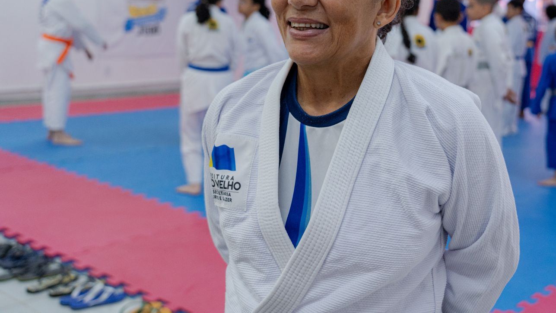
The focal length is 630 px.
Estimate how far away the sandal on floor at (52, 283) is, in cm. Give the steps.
Endpoints: (26, 289), (77, 273)
Actual size: about 27.7 cm
Size in pixels = sqrt((77 - 26)^2 + (289 - 273)^2) = 53 px
Depth = focal length * actual size / size in pixels = 630 * 27.7 / 53 = 329.3 cm
